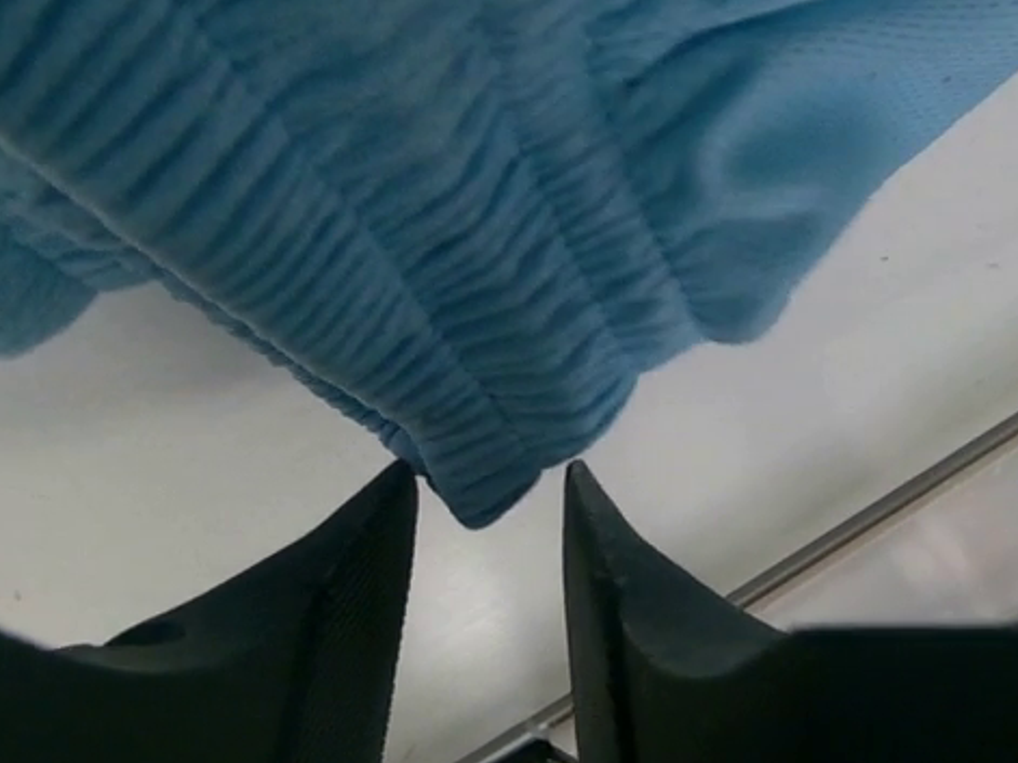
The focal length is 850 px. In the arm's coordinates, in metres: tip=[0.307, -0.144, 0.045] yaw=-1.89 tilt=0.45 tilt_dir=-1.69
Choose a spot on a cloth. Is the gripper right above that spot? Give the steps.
Cloth: pixel (487, 132)
Where the gripper would land: (484, 474)
Offset right in the image ≈ 0.005 m
Offset up in the image ≈ 0.062 m
Image right, in the arm's axes = (cos(yaw), sin(yaw)) = (cos(-1.89), sin(-1.89)) = (-0.314, -0.949)
Image up, in the arm's axes = (-sin(yaw), cos(yaw)) = (0.949, -0.314)
Move = offset right × image right + offset up × image up = 0.005 × (-0.314, -0.949) + 0.062 × (0.949, -0.314) = (0.057, -0.024) m
Target = tip + move = (0.307, -0.144) + (0.057, -0.024) = (0.364, -0.168) m
Distance to move = √(0.057² + (-0.024)²) = 0.062 m
Lined up (within 0.02 m)? 0.062 ≥ 0.02, so no
